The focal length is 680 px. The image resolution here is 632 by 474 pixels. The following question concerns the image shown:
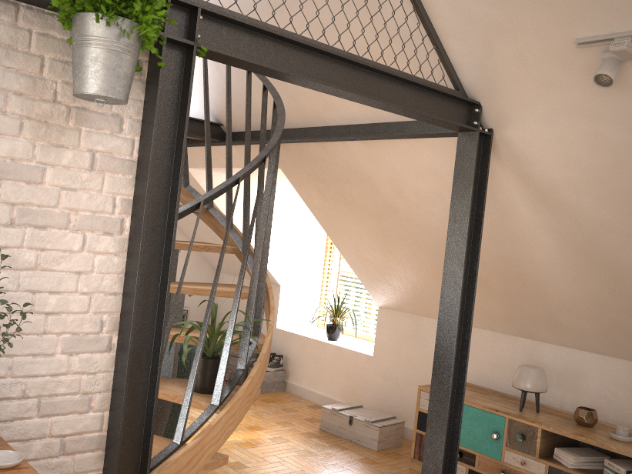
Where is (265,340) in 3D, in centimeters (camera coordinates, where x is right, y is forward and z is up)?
(-26, 348, -53)

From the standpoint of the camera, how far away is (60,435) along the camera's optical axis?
2.36 metres

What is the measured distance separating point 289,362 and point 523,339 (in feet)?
9.13

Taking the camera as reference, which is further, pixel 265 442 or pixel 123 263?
pixel 265 442

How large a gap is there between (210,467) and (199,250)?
1.40 meters

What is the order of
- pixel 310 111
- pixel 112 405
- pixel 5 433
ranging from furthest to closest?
1. pixel 310 111
2. pixel 112 405
3. pixel 5 433

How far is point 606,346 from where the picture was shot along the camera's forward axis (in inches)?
186

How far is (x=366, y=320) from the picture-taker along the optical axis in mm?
7255

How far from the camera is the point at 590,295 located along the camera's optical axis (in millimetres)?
4383

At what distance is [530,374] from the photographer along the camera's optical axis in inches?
186

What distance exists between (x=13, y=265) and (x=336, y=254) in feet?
18.5

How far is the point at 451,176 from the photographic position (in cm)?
428

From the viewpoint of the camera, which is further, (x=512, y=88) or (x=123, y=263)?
(x=512, y=88)

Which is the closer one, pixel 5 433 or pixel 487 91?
pixel 5 433

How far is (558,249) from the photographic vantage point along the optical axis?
422 centimetres

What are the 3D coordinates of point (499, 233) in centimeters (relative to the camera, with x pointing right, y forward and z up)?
(119, 445, 2)

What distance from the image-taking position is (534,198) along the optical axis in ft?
13.1

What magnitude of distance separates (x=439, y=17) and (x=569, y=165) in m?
1.05

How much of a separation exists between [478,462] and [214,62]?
3385 mm

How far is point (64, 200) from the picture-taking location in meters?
2.30

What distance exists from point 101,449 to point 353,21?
2.54 meters

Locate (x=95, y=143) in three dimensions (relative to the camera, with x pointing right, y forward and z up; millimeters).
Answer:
(-768, 2355, 326)

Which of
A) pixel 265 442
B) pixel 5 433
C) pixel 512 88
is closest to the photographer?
pixel 5 433
